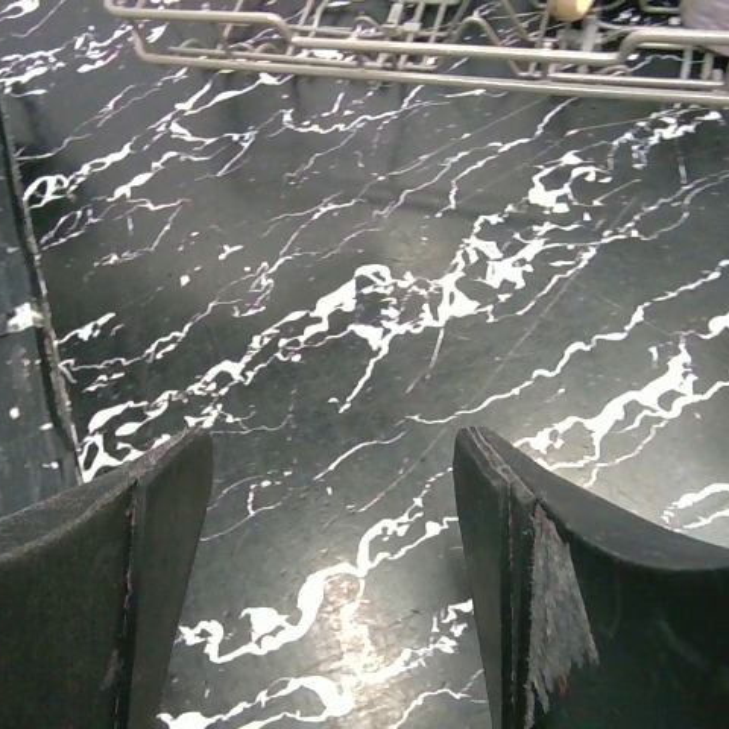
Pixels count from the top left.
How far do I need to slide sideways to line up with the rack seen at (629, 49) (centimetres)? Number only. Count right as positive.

+12.9

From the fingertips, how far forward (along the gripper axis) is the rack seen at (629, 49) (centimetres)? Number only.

19.4

